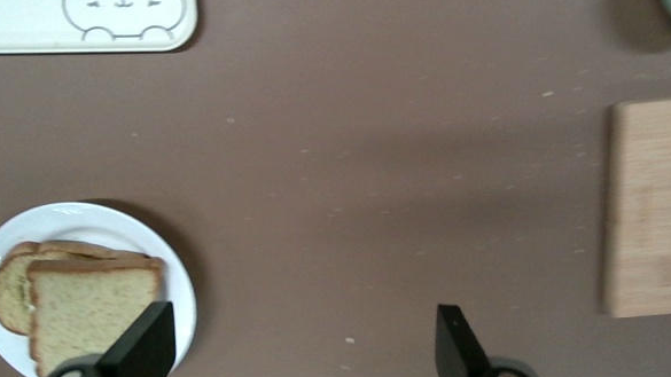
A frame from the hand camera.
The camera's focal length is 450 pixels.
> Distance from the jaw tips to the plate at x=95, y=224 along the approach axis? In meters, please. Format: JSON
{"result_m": 0.284}
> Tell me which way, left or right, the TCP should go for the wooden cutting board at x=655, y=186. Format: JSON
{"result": "right"}
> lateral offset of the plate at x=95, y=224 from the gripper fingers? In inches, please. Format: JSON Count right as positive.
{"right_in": -9.2}
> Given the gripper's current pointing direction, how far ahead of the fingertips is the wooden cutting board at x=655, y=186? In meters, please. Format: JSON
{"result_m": 0.287}
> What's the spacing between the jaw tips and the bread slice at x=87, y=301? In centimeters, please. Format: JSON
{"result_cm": 36.8}
